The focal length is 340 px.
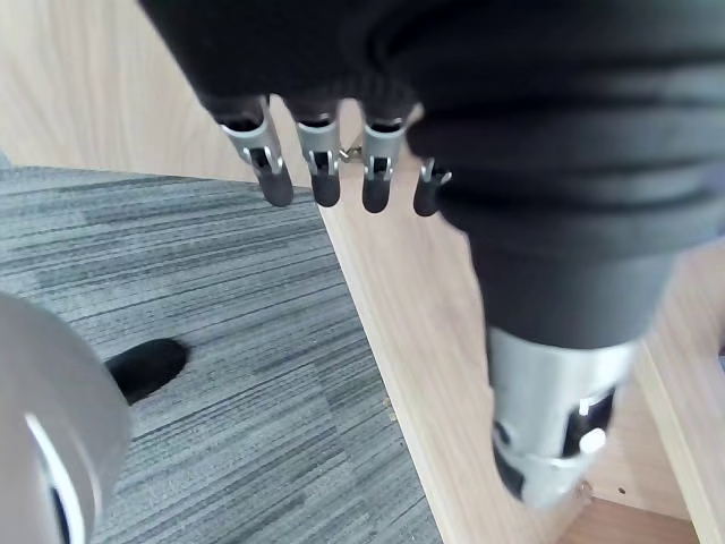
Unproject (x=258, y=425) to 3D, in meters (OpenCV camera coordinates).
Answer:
(-0.173, 0.222, 0.527)

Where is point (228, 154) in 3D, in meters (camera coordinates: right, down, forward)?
(-0.193, -0.170, 0.462)

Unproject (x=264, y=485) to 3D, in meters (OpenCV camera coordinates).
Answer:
(-0.159, 0.305, 0.512)

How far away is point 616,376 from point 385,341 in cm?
55.4

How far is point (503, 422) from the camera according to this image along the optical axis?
0.07 meters

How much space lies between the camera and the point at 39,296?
17.34 inches

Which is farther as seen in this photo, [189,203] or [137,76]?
[189,203]

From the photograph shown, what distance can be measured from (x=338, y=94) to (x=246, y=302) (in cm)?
54.0

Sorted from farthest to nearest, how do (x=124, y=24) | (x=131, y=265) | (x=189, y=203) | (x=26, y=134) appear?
(x=189, y=203), (x=131, y=265), (x=26, y=134), (x=124, y=24)

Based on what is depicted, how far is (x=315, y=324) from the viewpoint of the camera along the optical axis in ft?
1.99

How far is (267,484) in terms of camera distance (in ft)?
1.69

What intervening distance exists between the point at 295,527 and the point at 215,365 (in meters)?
0.27

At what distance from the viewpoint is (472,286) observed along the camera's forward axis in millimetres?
710

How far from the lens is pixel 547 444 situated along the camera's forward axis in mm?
62

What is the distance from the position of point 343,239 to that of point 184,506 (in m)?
0.46

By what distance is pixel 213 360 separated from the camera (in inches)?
20.38

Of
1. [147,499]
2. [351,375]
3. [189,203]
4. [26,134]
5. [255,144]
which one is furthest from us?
[351,375]

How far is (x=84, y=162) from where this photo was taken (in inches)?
16.74

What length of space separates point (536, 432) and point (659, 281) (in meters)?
0.03

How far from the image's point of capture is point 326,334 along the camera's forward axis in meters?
0.61

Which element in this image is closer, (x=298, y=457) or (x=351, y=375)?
(x=298, y=457)

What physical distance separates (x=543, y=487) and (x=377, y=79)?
0.268ft

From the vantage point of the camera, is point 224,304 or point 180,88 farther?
point 224,304
